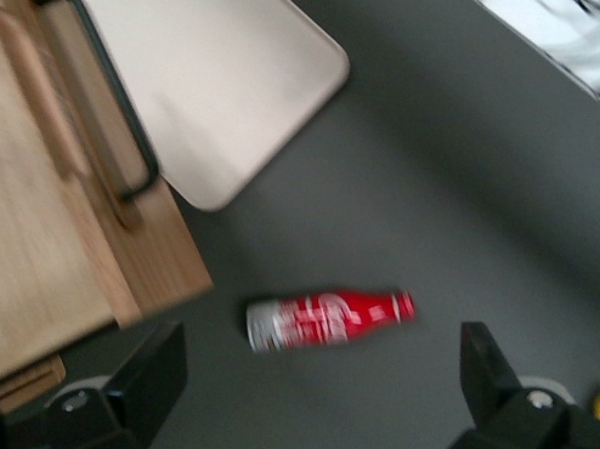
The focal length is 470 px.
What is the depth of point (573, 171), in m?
0.579
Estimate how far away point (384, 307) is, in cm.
54.4
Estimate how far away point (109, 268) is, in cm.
24.3
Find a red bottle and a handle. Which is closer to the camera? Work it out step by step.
Red bottle: at (330, 318), depth ≈ 53.1 cm
Handle: at (115, 85), depth ≈ 30.6 cm
Compare the depths: 30.6 < 53.1
Answer: handle
